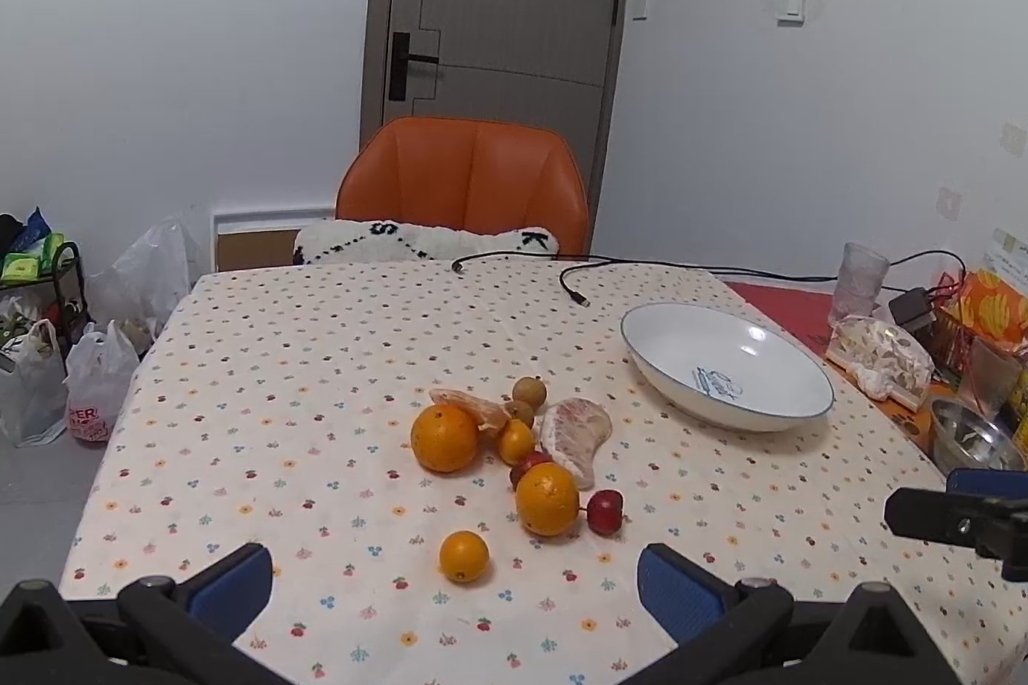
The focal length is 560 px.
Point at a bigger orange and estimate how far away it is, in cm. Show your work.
Location: (546, 499)
Endpoints: (547, 462), (547, 536)
Size in pixels = 536 - 462 = 74 px
Real size ≈ 4.0 cm
Depth = focal length × real size / size in pixels = 560 × 4.0 / 74 = 30.3 cm
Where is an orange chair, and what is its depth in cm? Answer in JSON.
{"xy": [463, 181], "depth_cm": 101.3}
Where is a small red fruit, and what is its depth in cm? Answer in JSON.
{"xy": [604, 511], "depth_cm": 29.9}
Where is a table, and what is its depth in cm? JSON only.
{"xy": [285, 397], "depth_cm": 39.8}
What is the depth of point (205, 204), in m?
1.580
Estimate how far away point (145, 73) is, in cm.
127.6
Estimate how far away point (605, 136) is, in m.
1.767
